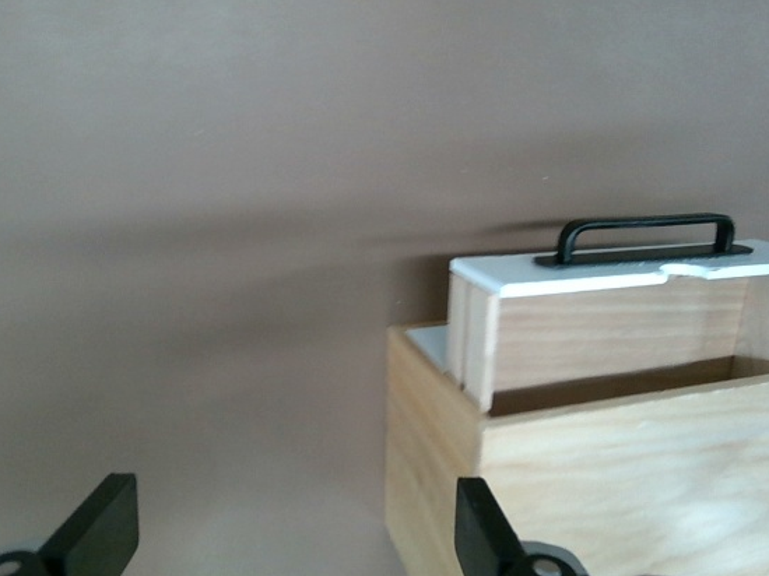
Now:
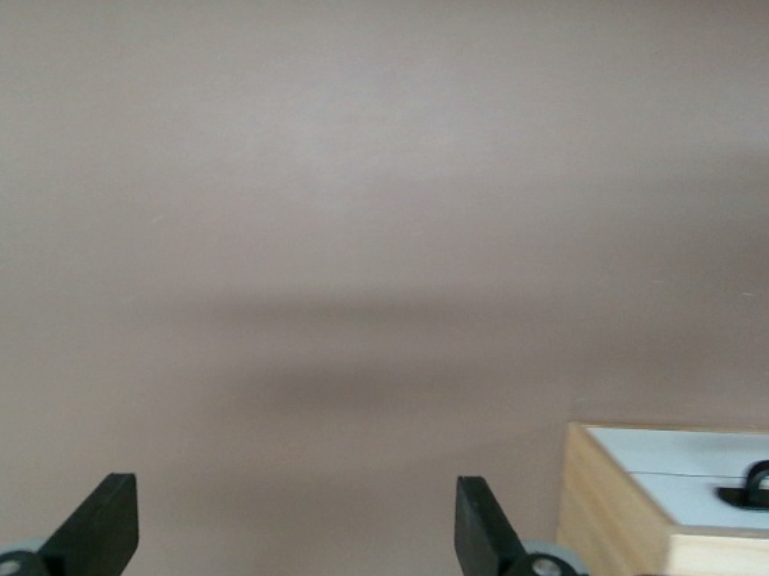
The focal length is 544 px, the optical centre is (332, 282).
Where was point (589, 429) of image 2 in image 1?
[407, 332]
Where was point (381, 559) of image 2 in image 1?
[210, 501]
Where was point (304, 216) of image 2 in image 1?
[48, 120]
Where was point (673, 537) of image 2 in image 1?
[484, 433]
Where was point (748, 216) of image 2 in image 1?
[542, 96]
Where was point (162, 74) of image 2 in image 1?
out of view
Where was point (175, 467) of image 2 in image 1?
out of view
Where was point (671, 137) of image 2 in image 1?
[468, 10]
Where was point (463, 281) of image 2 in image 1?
[261, 188]
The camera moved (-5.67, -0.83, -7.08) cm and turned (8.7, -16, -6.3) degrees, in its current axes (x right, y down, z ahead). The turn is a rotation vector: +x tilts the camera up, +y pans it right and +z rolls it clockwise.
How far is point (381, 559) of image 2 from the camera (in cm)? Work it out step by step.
Same point in image 1: (210, 501)
Lens distortion: small
Without the rotation = (210, 501) rotated by (-8.7, 16, 6.3) degrees = (332, 588)
Shift in x = 332 − 381 = -49 px
Pixels from centre = 332 − 332 = 0 px
Depth = (focal length × move right − pixels from centre × move ahead) ÷ shift = (544 × (-5.67) − 0 × (-7.08)) ÷ (-49) = (-3084.48 − 0) ÷ (-49) = -3084.48 ÷ (-49) = 62.9 cm
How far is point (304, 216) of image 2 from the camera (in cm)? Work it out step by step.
Same point in image 1: (48, 120)
Lens distortion: small
Without the rotation = (48, 120) rotated by (-8.7, 16, 6.3) degrees = (239, 199)
Shift in x = 239 − 304 = -65 px
Pixels from centre = 239 − 332 = -93 px
Depth = (focal length × move right − pixels from centre × move ahead) ÷ shift = (544 × (-5.67) − (-93) × (-7.08)) ÷ (-65) = (-3084.48 − 658.44) ÷ (-65) = -3742.92 ÷ (-65) = 57.6 cm
